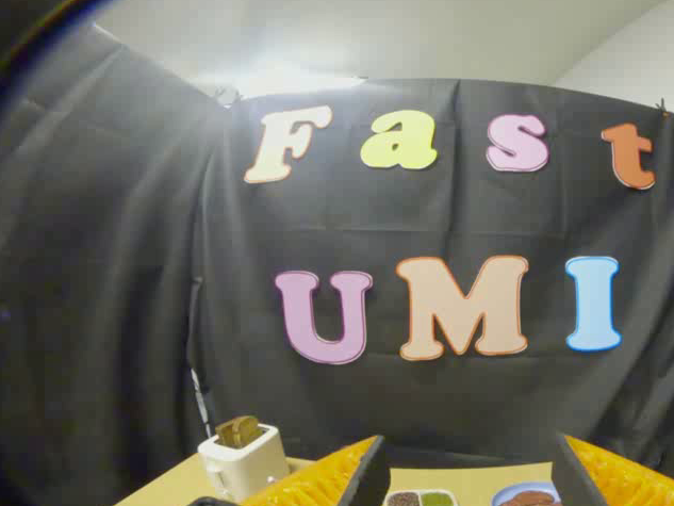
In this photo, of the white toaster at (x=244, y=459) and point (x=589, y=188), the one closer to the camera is the white toaster at (x=244, y=459).
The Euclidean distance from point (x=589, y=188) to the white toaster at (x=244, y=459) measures 122 cm.
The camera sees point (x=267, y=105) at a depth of 127 cm.
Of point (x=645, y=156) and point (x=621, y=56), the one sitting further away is point (x=621, y=56).
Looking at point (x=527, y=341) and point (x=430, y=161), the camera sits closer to point (x=527, y=341).
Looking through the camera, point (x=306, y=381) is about 101 cm away.
